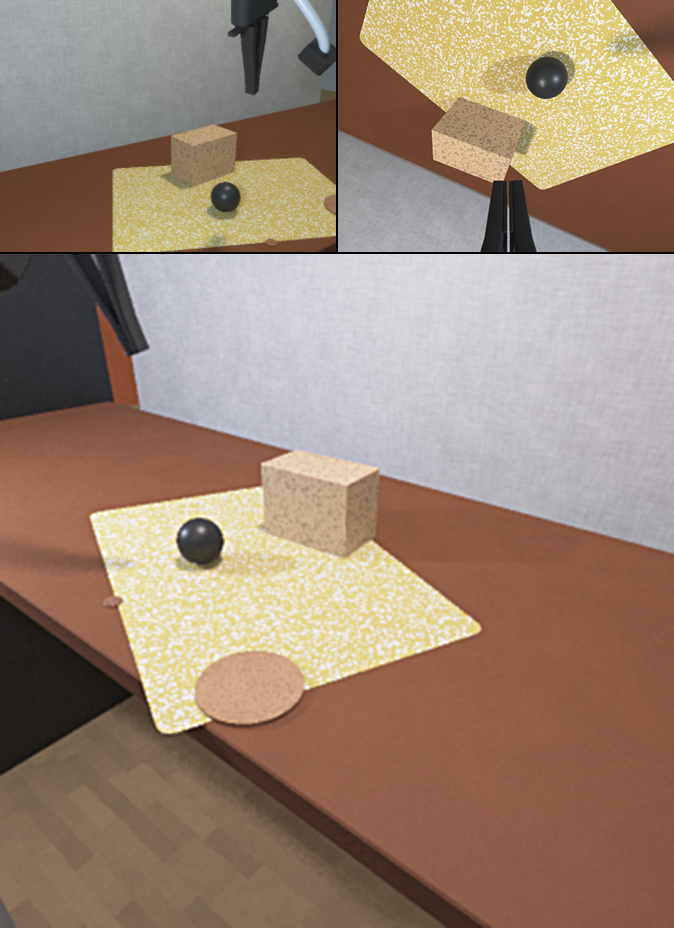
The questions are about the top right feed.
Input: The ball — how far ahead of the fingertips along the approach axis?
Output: 184 mm from the fingertips.
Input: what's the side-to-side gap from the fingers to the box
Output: Around 47 mm left.
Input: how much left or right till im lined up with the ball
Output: Around 49 mm right.
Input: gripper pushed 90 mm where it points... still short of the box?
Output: yes
